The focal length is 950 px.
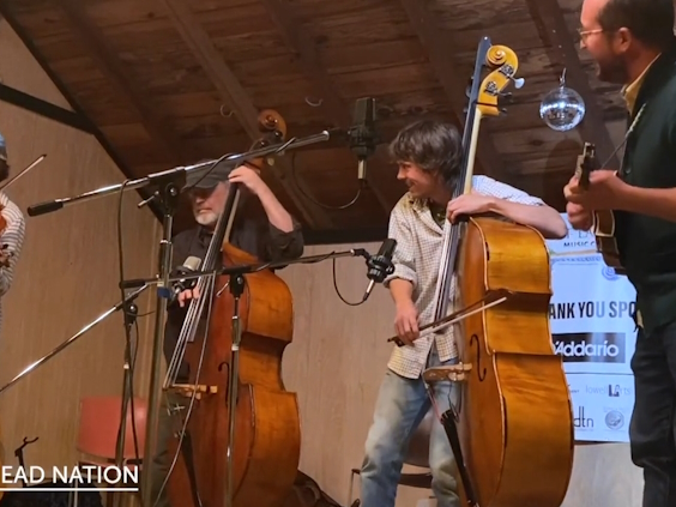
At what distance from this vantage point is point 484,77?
284 centimetres

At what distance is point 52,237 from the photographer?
16.7 feet

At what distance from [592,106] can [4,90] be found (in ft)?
9.57

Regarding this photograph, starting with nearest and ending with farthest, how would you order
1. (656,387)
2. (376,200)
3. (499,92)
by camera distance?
(656,387), (499,92), (376,200)

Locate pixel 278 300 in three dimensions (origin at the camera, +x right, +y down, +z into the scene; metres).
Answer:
(-0.20, 0.16, 3.15)

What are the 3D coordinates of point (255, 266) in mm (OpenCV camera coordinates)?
(-225, 36, 2591)

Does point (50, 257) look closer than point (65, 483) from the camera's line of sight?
No

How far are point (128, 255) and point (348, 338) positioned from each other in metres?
1.46

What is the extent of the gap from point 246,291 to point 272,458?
0.53 m

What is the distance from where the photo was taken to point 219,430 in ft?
9.60

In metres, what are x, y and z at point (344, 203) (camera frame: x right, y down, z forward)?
(0.03, -0.27, 5.10)

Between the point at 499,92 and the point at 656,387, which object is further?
the point at 499,92

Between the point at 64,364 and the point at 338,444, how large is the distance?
1.55 meters

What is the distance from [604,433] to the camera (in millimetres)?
3887

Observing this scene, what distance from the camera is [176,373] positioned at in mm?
3086

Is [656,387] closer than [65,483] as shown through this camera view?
Yes

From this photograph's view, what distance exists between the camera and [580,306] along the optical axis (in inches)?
159

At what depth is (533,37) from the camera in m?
4.02

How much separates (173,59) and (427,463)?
2423mm

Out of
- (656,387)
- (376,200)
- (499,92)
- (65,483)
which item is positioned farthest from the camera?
(376,200)

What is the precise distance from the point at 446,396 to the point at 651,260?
3.07ft

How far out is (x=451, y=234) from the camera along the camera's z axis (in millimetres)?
2676

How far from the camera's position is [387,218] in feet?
16.3
